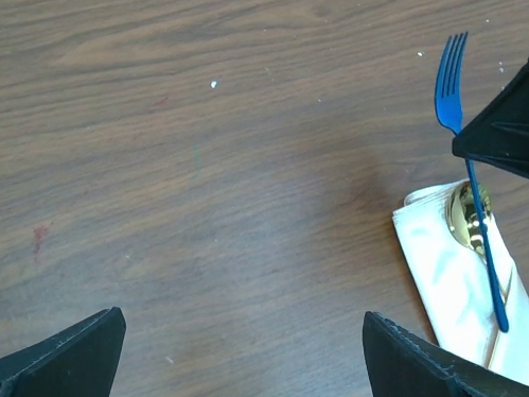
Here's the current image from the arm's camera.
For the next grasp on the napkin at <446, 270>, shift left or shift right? Right.
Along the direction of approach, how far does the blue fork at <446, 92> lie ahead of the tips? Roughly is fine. 18cm.
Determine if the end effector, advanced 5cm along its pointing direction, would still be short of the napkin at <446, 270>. Yep.
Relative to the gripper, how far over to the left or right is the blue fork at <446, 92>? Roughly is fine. Right 13cm.
